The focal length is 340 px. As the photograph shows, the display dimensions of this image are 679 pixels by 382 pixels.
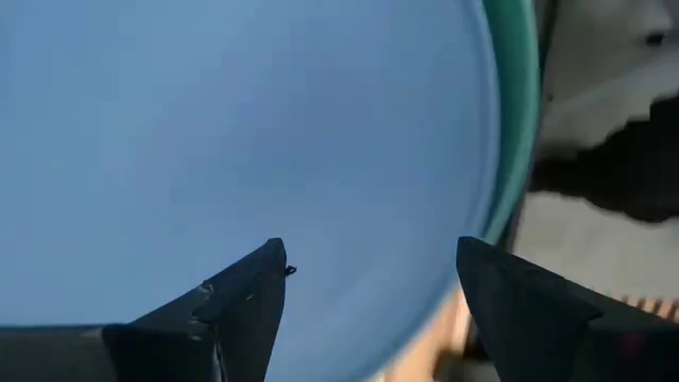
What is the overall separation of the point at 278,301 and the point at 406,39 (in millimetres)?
112

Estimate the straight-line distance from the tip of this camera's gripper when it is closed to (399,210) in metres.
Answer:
0.054

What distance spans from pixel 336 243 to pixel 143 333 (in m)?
0.125

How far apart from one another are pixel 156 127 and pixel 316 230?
8.8 centimetres

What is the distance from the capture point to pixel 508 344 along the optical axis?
0.261 feet

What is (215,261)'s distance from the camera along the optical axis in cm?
16.7

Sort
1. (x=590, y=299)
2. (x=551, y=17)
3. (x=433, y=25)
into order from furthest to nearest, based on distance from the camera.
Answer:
(x=551, y=17), (x=433, y=25), (x=590, y=299)

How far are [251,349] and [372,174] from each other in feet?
0.326

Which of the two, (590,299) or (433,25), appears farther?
(433,25)

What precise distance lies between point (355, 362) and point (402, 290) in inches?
1.66

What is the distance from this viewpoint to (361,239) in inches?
6.45

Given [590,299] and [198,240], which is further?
[198,240]

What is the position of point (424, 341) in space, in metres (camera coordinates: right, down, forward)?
(0.058, 0.103, 0.241)

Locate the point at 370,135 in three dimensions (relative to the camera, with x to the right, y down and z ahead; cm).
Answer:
(1.3, -2.6, 15.4)

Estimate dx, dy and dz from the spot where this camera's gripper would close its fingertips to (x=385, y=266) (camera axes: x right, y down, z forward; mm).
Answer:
(11, 16, 56)

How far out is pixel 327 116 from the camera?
0.507 ft

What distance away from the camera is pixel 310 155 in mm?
160

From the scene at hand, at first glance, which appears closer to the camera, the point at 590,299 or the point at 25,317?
the point at 590,299

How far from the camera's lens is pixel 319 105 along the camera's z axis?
0.154 m

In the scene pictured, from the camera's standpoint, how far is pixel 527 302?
2.84 inches

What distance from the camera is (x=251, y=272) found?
0.258 ft

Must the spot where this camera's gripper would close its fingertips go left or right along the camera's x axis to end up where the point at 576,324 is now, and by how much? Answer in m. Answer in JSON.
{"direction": "right", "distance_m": 0.031}

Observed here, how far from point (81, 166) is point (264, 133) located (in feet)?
0.289

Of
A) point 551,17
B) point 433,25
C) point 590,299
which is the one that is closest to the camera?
point 590,299

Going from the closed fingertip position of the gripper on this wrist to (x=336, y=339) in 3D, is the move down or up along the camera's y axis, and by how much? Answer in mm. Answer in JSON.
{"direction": "down", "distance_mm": 51}

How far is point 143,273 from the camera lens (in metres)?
0.168

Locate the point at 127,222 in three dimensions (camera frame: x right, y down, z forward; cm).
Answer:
(-10.4, 1.4, 16.6)
